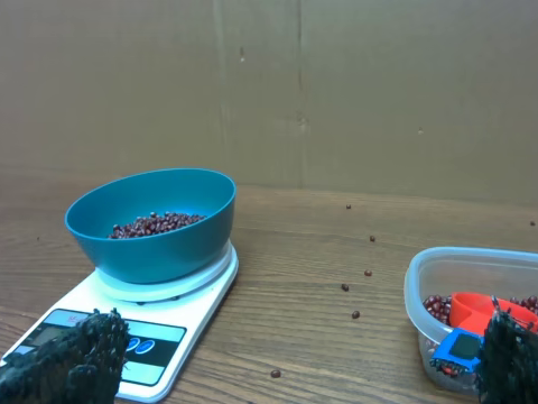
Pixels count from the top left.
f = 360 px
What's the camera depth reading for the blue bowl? roughly 0.319 metres
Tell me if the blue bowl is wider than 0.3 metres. nope
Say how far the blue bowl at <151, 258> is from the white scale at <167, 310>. roughly 0.056 metres
